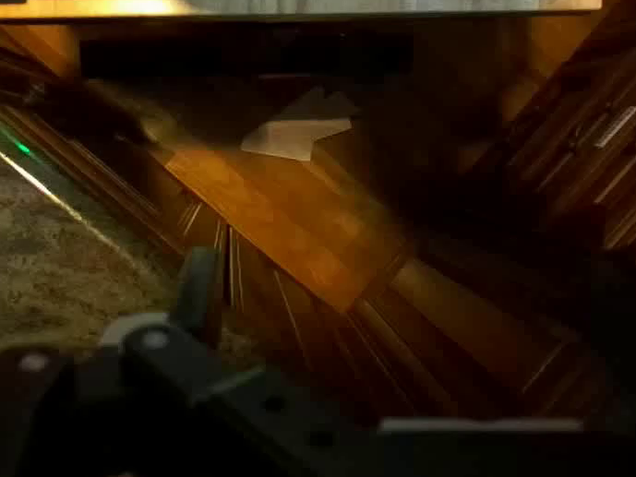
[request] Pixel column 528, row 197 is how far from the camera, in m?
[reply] 1.08 metres
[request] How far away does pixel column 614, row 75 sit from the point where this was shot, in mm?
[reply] 1096 millimetres
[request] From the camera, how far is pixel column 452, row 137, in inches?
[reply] 54 inches
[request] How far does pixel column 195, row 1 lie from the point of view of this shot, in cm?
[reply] 47 centimetres
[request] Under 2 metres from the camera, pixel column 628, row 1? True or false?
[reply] true
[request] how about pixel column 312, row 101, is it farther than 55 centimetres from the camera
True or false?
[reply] true
